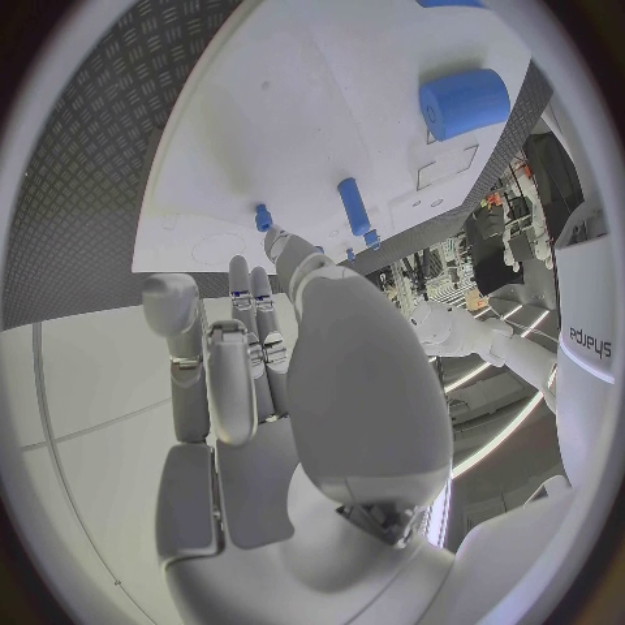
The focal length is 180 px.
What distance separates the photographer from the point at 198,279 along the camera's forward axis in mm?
239
